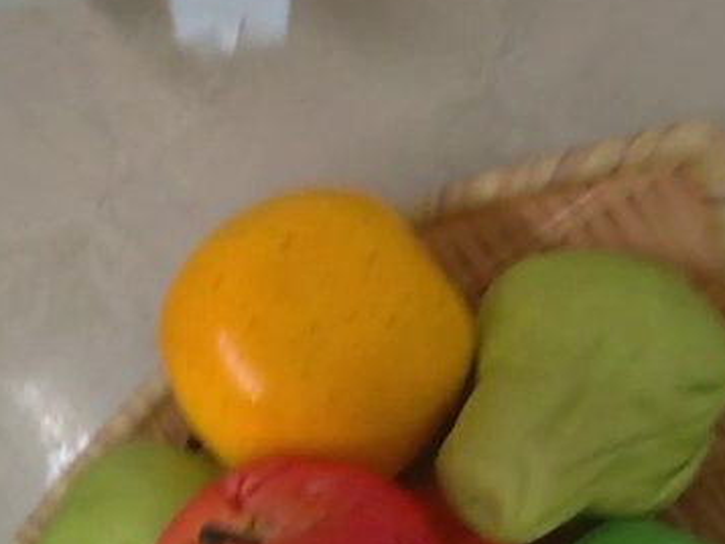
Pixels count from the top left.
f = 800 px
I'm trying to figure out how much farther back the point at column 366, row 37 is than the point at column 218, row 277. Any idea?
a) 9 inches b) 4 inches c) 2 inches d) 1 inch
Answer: b) 4 inches
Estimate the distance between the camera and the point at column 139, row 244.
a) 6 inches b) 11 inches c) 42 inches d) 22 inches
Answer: b) 11 inches
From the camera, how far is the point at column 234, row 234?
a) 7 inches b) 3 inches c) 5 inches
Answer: a) 7 inches
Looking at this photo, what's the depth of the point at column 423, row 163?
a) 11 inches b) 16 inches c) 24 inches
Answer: a) 11 inches
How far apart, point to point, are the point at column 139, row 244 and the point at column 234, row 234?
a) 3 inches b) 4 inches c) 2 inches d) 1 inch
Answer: b) 4 inches
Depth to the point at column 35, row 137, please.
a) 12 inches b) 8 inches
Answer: a) 12 inches
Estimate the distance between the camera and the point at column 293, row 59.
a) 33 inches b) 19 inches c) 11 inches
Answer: c) 11 inches
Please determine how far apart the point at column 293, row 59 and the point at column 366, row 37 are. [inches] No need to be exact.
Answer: 1 inch
